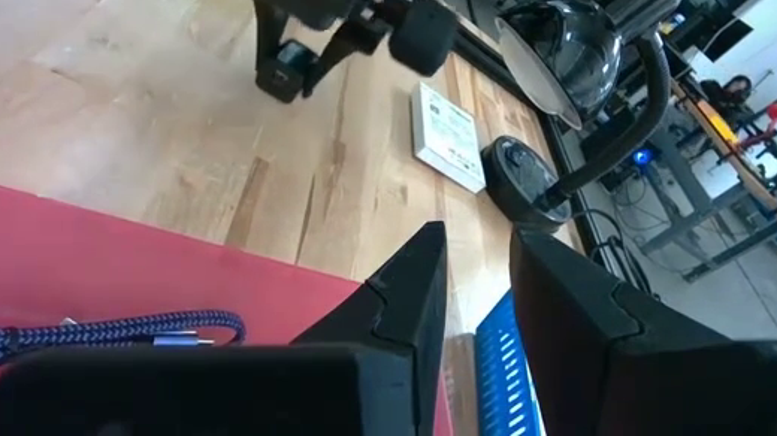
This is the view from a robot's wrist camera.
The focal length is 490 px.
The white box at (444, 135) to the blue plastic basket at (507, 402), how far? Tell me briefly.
My estimate is 272 mm.
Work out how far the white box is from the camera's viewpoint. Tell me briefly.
Maybe 502 mm.
